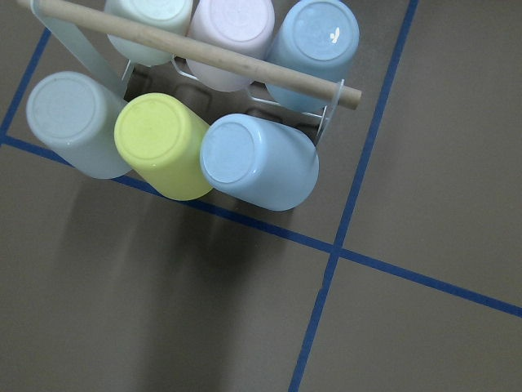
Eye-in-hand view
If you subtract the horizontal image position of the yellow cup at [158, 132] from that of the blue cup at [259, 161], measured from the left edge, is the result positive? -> yes
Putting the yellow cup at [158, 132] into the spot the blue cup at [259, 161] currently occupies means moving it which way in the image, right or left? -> right
